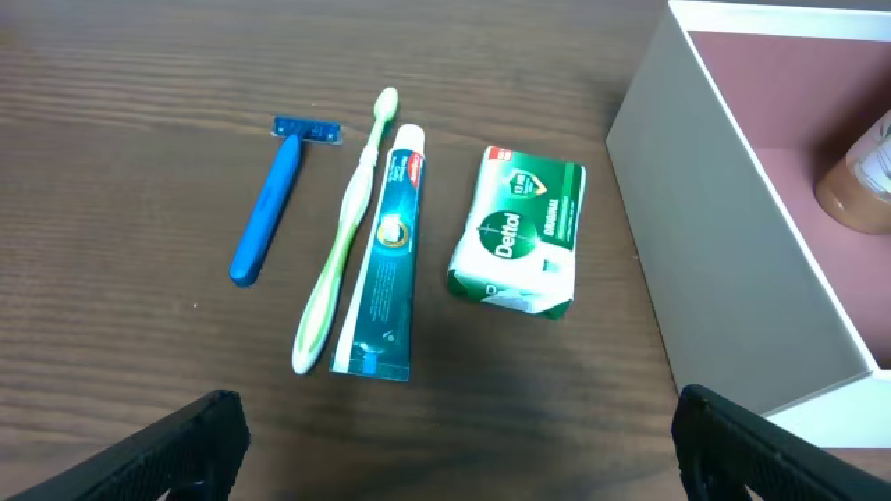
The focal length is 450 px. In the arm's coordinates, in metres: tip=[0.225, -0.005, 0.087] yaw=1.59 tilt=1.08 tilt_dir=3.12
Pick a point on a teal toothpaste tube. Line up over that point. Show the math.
Teal toothpaste tube: at (372, 355)
Going straight down, the gripper lands at: (427, 485)
Offset right in the picture ≈ -0.026 m
Offset up in the picture ≈ 0.050 m
Picture right, in the arm's axes = (cos(yaw), sin(yaw)) = (cos(1.59), sin(1.59)) = (-0.019, 1.000)
Picture up, in the arm's axes = (-sin(yaw), cos(yaw)) = (-1.000, -0.019)
Move = offset right × picture right + offset up × picture up = -0.026 × (-0.019, 1.000) + 0.050 × (-1.000, -0.019) = (-0.050, -0.027) m
Target = tip + move = (0.225, -0.005) + (-0.050, -0.027) = (0.175, -0.032) m
Length of the move = √((-0.050)² + (-0.027)²) = 0.057 m
Lined up before moving (within 0.02 m)? 0.057 ≥ 0.02, so no
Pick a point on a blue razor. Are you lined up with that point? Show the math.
Blue razor: at (298, 130)
Going straight down, the gripper lands at: (427, 485)
Offset right in the picture ≈ -0.085 m
Offset up in the picture ≈ 0.191 m
Picture right, in the arm's axes = (cos(yaw), sin(yaw)) = (cos(1.59), sin(1.59)) = (-0.019, 1.000)
Picture up, in the arm's axes = (-sin(yaw), cos(yaw)) = (-1.000, -0.019)
Move = offset right × picture right + offset up × picture up = -0.085 × (-0.019, 1.000) + 0.191 × (-1.000, -0.019) = (-0.189, -0.089) m
Target = tip + move = (0.225, -0.005) + (-0.189, -0.089) = (0.036, -0.094) m
Length of the move = √((-0.189)² + (-0.089)²) = 0.209 m
Lined up (within 0.02 m)? 0.209 ≥ 0.02, so no
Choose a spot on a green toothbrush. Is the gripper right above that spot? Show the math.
Green toothbrush: at (316, 319)
Going straight down, the gripper lands at: (427, 485)
Offset right in the picture ≈ -0.053 m
Offset up in the picture ≈ 0.066 m
Picture right, in the arm's axes = (cos(yaw), sin(yaw)) = (cos(1.59), sin(1.59)) = (-0.019, 1.000)
Picture up, in the arm's axes = (-sin(yaw), cos(yaw)) = (-1.000, -0.019)
Move = offset right × picture right + offset up × picture up = -0.053 × (-0.019, 1.000) + 0.066 × (-1.000, -0.019) = (-0.065, -0.054) m
Target = tip + move = (0.225, -0.005) + (-0.065, -0.054) = (0.160, -0.059) m
Length of the move = √((-0.065)² + (-0.054)²) = 0.085 m
Lined up (within 0.02 m)? 0.085 ≥ 0.02, so no
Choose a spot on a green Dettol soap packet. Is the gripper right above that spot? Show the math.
Green Dettol soap packet: at (511, 266)
Going straight down, the gripper lands at: (427, 485)
Offset right in the picture ≈ 0.034 m
Offset up in the picture ≈ 0.085 m
Picture right, in the arm's axes = (cos(yaw), sin(yaw)) = (cos(1.59), sin(1.59)) = (-0.019, 1.000)
Picture up, in the arm's axes = (-sin(yaw), cos(yaw)) = (-1.000, -0.019)
Move = offset right × picture right + offset up × picture up = 0.034 × (-0.019, 1.000) + 0.085 × (-1.000, -0.019) = (-0.086, 0.032) m
Target = tip + move = (0.225, -0.005) + (-0.086, 0.032) = (0.139, 0.027) m
Length of the move = √((-0.086)² + 0.032²) = 0.092 m
Lined up (within 0.02 m)? 0.092 ≥ 0.02, so no
